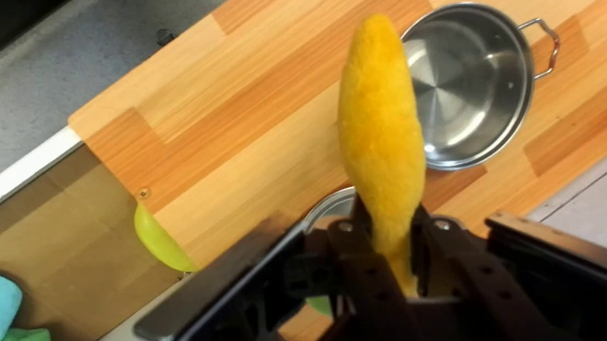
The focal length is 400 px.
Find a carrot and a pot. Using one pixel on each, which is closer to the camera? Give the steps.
Carrot: at (380, 116), depth ≈ 14.0 cm
Pot: at (469, 88), depth ≈ 26.9 cm
Compare the depths: 14.0 < 26.9
Closer: carrot
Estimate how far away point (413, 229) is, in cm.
14.3
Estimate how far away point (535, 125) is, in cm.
30.4
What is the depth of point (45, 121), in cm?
77.4
